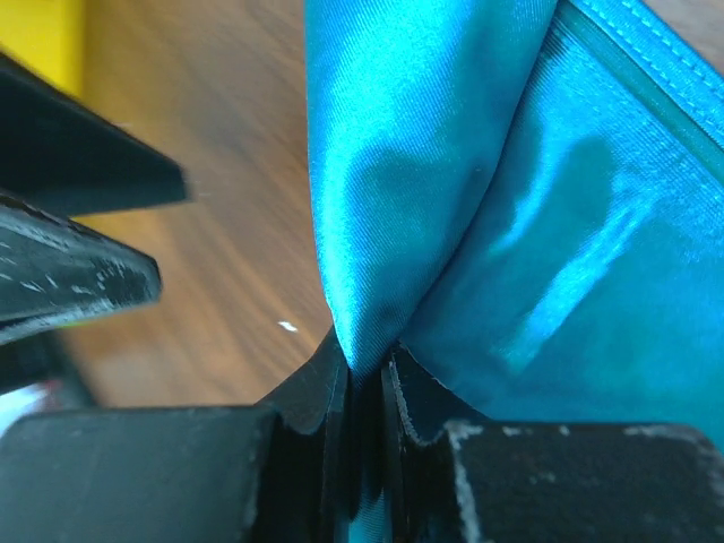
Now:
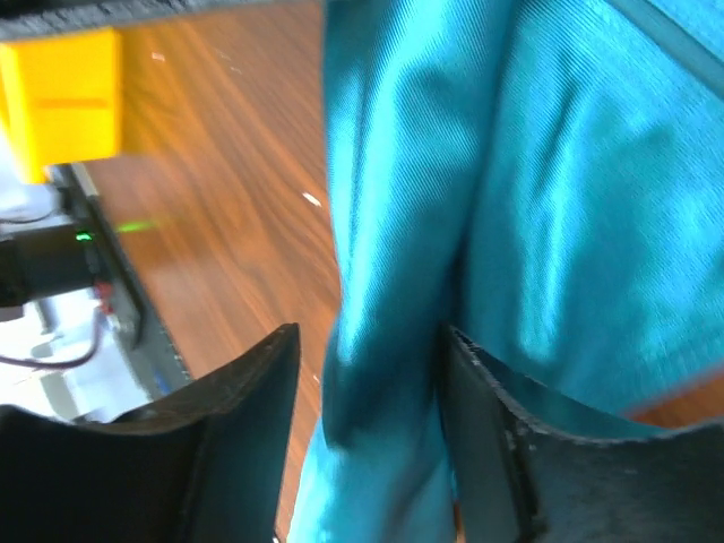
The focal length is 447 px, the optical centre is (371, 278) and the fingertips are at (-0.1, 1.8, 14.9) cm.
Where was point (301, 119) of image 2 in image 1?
[280, 256]
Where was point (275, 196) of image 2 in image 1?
[248, 319]
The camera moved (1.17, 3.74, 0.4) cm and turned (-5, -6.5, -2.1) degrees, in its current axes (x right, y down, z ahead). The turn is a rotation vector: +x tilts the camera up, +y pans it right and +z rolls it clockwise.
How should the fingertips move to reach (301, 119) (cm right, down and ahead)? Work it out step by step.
Same point in image 1: (280, 256)
Lens distortion: small
Corrected for the turn = (280, 256) rotated by (5, 6.5, 2.1) degrees = (333, 215)
Shift in y = 215 - 119 = 96 px
Pixels from centre = 215 - 278 = -63 px
Depth = (focal length * move down - pixels from centre * move ahead) / shift = (447 * 3.74 - (-63) * 0.4) / 96 = (1671.78 - (-25.2)) / 96 = 1696.98 / 96 = 17.7 cm
Right of the camera = (x - centre x) * depth / focal length = (301 - 371) * 17.7 / 447 = -2.8 cm
Down from the camera = (y - centre y) * depth / focal length = (119 - 278) * 17.7 / 447 = -6.3 cm
From the fingertips = (right, down, depth) - fingertips = (-2.8, -6.3, 17.7) - (-0.1, 1.8, 14.9) = (-2.7, -8.1, 2.8) cm
Between the fingers? no
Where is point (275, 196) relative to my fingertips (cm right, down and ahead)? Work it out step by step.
Same point in image 1: (248, 319)
Lens distortion: small
Corrected for the turn = (248, 319) rotated by (5, 6.5, 2.1) degrees = (301, 276)
Shift in y = 276 - 196 = 80 px
Pixels from centre = 276 - 278 = -2 px
Depth = (focal length * move down - pixels from centre * move ahead) / shift = (447 * 3.74 - (-2) * 0.4) / 80 = (1671.78 - (-0.8)) / 80 = 1672.58 / 80 = 20.9 cm
Right of the camera = (x - centre x) * depth / focal length = (275 - 371) * 20.9 / 447 = -4.5 cm
Down from the camera = (y - centre y) * depth / focal length = (196 - 278) * 20.9 / 447 = -3.8 cm
From the fingertips = (right, down, depth) - fingertips = (-4.5, -3.8, 20.9) - (-0.1, 1.8, 14.9) = (-4.4, -5.6, 6.0) cm
Between the fingers? no
